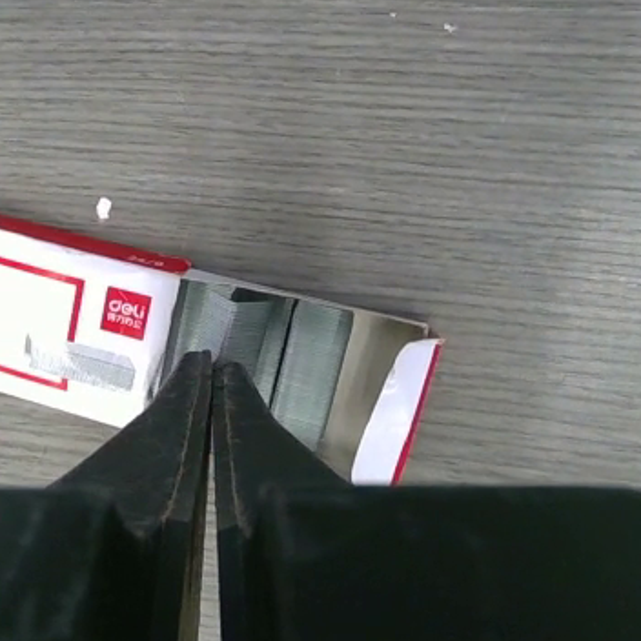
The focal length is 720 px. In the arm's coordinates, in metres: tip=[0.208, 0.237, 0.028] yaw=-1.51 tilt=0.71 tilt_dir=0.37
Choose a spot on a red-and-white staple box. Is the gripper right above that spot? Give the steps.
Red-and-white staple box: at (20, 314)
Where the gripper would land: (209, 376)
Gap right in the picture ≈ -0.043 m
Gap up in the picture ≈ 0.011 m
Picture right, in the arm's axes = (cos(yaw), sin(yaw)) = (cos(-1.51), sin(-1.51)) = (0.061, -0.998)
Picture up, in the arm's axes = (-sin(yaw), cos(yaw)) = (0.998, 0.061)
Move = gap right * picture right + gap up * picture up = -0.043 * (0.061, -0.998) + 0.011 * (0.998, 0.061) = (0.008, 0.044) m
Goal = tip + move = (0.208, 0.237) + (0.008, 0.044) = (0.216, 0.281) m
Distance to move = sqrt(0.008^2 + 0.044^2) = 0.045 m
Lined up (within 0.02 m)? 0.045 >= 0.02, so no
